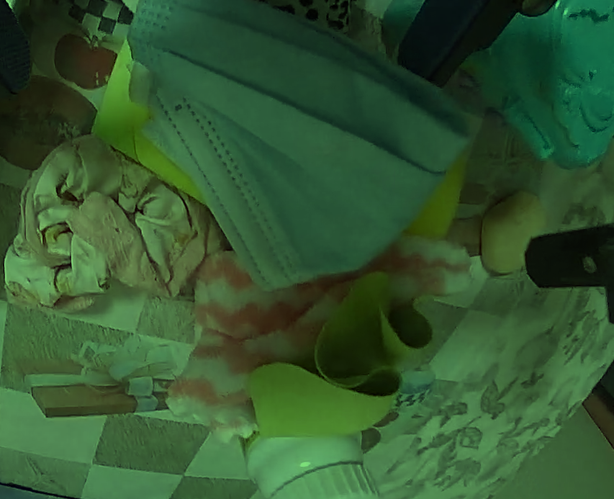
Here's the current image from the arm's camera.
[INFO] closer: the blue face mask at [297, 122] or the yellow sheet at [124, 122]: the blue face mask
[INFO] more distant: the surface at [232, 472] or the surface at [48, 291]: the surface at [232, 472]
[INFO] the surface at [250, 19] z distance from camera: 9.7 centimetres
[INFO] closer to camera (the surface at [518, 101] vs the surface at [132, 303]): the surface at [518, 101]
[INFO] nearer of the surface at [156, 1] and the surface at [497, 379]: the surface at [156, 1]
